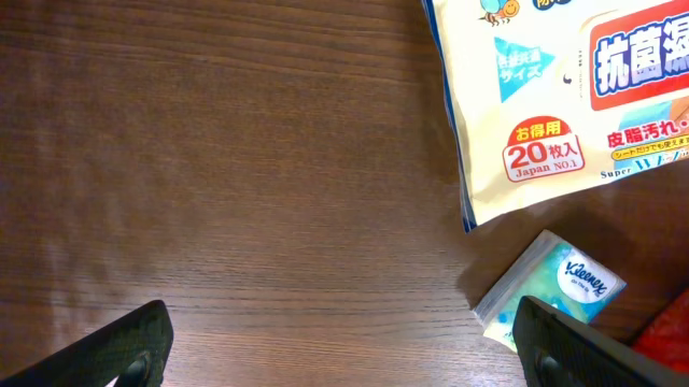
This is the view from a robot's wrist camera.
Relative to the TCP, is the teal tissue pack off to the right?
yes
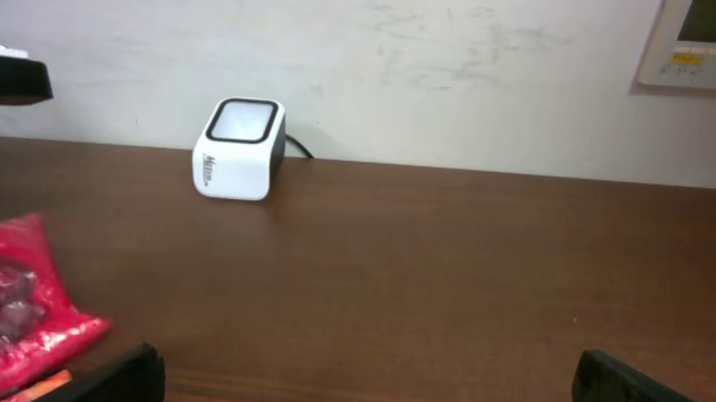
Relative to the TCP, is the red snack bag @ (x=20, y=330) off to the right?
no
